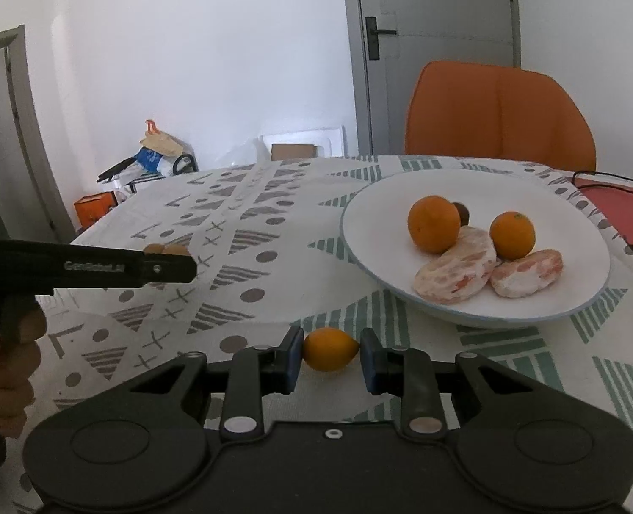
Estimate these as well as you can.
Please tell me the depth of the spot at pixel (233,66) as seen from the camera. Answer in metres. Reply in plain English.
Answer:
Somewhere near 1.49 m.
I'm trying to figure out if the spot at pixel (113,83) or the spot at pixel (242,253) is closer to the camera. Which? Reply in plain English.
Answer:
Closer: the spot at pixel (242,253)
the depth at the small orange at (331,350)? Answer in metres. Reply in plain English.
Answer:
0.13 m from the camera.
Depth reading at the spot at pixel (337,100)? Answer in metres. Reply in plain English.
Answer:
The camera is 1.53 m from the spot at pixel (337,100).
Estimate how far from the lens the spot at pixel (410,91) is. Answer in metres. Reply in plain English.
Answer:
The spot at pixel (410,91) sits about 1.41 m away.
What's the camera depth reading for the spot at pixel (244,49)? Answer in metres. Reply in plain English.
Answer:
That's 1.43 m.
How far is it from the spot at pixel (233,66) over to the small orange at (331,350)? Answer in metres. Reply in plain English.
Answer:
I get 1.82 m.
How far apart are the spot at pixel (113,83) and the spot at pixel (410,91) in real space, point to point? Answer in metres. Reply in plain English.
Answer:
About 1.94 m.
